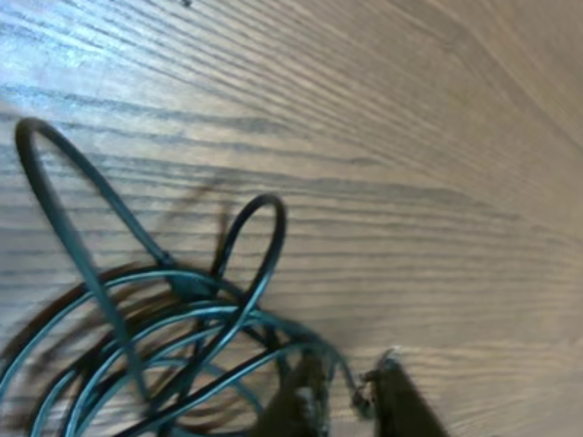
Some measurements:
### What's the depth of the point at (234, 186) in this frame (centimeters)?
about 23 cm

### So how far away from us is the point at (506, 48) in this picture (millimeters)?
about 323 mm

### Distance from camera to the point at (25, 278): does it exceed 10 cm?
yes

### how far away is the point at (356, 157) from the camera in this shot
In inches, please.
about 11 in

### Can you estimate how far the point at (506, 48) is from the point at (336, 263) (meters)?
about 0.20 m

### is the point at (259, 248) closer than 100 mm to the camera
no

